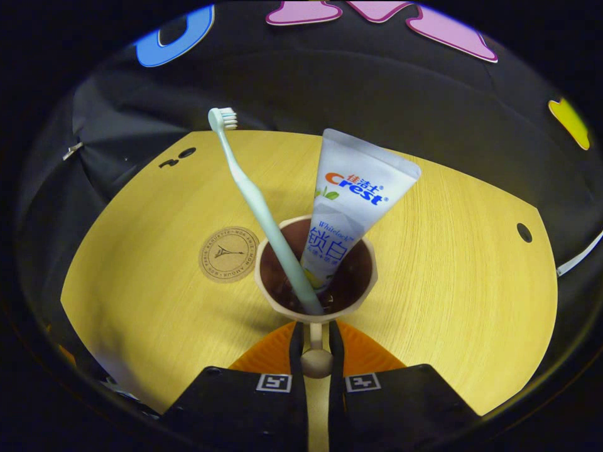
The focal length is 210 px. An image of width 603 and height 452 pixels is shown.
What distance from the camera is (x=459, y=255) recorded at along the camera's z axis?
0.223 metres

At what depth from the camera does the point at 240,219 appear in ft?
0.987

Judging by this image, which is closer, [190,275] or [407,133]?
[190,275]

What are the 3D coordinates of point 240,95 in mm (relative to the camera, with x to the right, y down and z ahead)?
(-151, -353, 368)

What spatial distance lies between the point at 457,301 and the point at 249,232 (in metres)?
0.307

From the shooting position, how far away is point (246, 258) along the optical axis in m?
0.255

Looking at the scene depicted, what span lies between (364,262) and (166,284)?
276 millimetres

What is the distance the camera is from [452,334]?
0.157 m

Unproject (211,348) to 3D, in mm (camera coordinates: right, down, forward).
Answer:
(-110, 163, 180)

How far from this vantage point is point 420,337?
0.166 metres

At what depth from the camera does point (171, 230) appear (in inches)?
11.88

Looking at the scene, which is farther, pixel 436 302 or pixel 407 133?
pixel 407 133

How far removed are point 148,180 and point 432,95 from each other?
0.687 metres

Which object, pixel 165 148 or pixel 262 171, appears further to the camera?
pixel 165 148

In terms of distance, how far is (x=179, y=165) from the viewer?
1.467ft

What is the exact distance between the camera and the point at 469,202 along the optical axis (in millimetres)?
286

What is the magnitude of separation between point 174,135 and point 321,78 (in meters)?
0.594

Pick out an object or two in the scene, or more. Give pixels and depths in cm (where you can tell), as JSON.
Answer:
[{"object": "pale green toothbrush", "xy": [254, 201], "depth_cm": 13.6}, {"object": "coaster", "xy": [228, 253], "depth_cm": 26.2}, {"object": "white toothpaste tube", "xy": [351, 194], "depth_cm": 9.5}, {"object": "beige cup", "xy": [353, 289]}]
